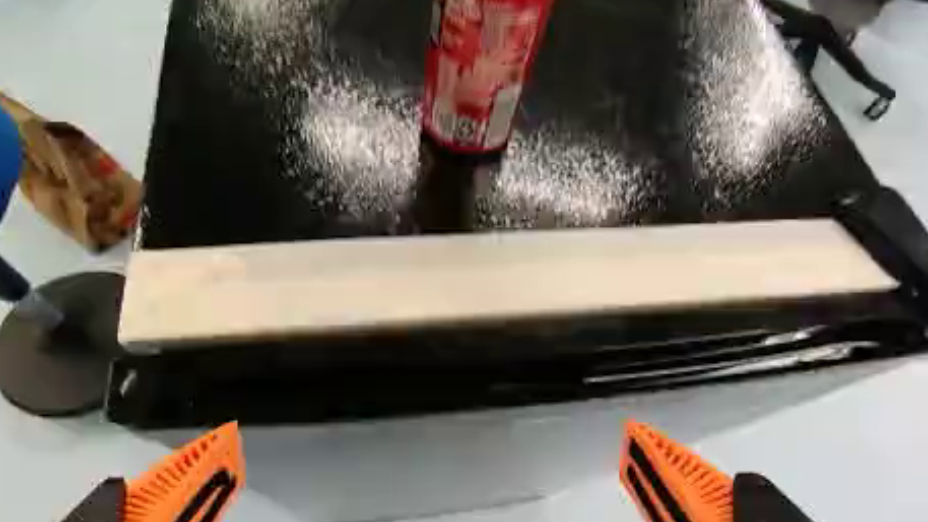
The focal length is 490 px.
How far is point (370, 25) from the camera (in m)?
0.34
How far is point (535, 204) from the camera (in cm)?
28.8
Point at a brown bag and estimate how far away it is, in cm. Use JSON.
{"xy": [63, 171], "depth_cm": 92.9}
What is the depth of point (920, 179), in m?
1.55
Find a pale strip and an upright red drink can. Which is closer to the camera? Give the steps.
Pale strip: at (488, 283), depth ~ 25.8 cm
Upright red drink can: at (492, 31), depth ~ 23.3 cm
Depths: 23.3 < 25.8
Closer to the camera: upright red drink can
